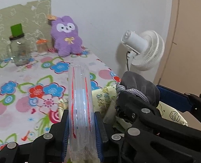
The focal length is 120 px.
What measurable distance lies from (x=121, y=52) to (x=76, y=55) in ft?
1.51

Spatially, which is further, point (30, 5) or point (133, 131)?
point (30, 5)

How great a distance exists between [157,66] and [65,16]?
1072 millimetres

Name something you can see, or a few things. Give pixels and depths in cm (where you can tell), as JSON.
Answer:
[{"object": "green lid", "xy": [16, 30], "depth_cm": 36.7}, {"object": "small orange-capped bottle", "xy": [42, 45], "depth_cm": 50.1}, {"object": "clear plastic packet", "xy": [80, 104]}, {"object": "basket", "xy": [104, 95], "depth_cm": 22.7}, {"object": "grey pouch", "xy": [138, 85], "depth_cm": 13.8}, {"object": "table", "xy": [5, 97], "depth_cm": 29.3}]

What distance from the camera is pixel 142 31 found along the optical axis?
2.895ft

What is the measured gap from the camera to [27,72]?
409 millimetres

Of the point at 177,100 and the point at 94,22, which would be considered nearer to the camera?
the point at 177,100

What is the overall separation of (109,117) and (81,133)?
142mm

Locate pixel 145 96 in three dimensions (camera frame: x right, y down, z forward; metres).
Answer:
(0.050, 0.016, 0.125)

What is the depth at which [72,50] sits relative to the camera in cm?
53.5

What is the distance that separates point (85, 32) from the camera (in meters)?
0.67

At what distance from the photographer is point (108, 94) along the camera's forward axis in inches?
9.04

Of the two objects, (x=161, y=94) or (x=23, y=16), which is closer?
(x=161, y=94)

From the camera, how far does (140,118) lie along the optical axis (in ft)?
0.25

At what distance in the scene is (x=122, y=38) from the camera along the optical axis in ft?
2.38

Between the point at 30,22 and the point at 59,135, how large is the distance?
618 mm

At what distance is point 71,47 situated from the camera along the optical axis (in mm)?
524

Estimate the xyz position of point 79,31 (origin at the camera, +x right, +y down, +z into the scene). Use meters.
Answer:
(-0.112, -0.293, 0.648)
